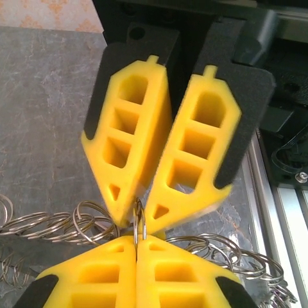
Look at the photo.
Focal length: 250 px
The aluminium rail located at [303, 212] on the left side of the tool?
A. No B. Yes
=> A
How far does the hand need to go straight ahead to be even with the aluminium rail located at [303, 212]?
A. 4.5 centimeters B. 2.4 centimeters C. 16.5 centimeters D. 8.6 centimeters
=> C
